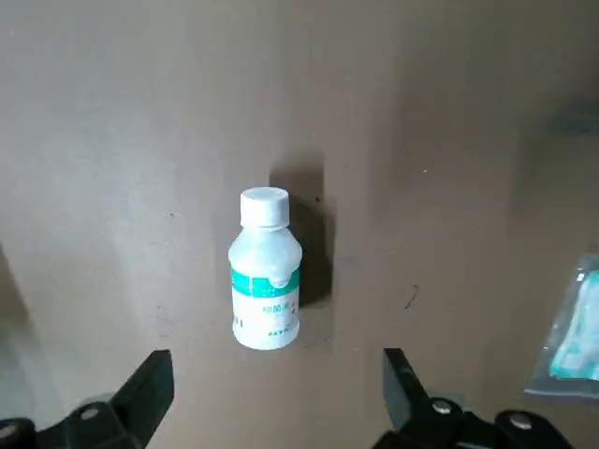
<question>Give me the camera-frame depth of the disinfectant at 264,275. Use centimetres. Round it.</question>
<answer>Depth: 22 cm.</answer>
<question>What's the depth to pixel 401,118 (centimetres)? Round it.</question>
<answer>Approximately 21 cm.</answer>
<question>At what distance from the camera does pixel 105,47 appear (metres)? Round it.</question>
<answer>Estimated at 0.22 m.</answer>
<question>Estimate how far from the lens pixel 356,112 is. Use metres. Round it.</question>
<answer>Its depth is about 0.22 m.</answer>
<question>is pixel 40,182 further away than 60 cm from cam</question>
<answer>No</answer>
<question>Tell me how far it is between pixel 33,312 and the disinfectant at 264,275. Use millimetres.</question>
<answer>About 229 mm apart.</answer>
